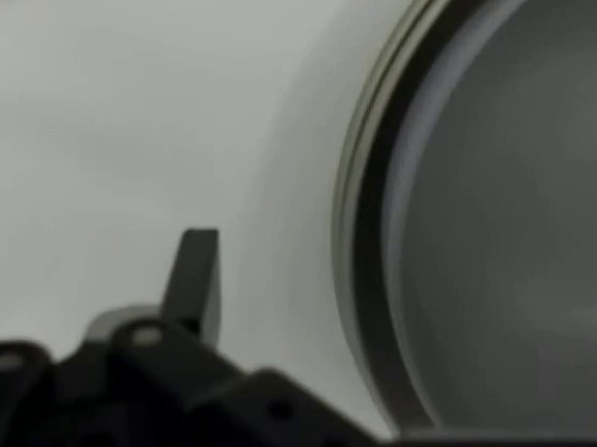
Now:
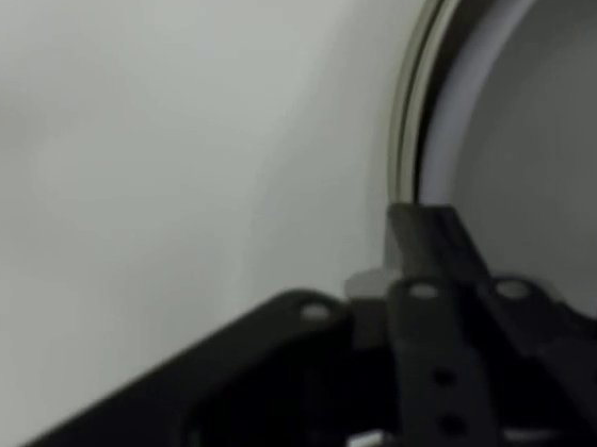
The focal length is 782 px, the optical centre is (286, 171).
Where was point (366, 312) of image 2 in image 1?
on the gripper
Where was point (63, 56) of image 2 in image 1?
out of view
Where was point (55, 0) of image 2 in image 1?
out of view
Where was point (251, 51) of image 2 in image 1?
[176, 199]
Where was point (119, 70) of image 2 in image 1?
[53, 240]
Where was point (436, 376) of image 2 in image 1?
on the gripper
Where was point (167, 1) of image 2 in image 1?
[86, 170]
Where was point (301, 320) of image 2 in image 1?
on the gripper
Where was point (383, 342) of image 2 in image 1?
on the gripper
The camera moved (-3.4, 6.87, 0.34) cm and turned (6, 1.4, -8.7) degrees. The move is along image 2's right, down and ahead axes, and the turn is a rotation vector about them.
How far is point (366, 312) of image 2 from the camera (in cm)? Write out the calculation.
In image 1: it moves with the camera, so can't triangulate
Depth ≈ 13.1 cm
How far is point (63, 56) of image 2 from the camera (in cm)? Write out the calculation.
In image 1: out of view, so can't triangulate
Depth ≈ 24.4 cm
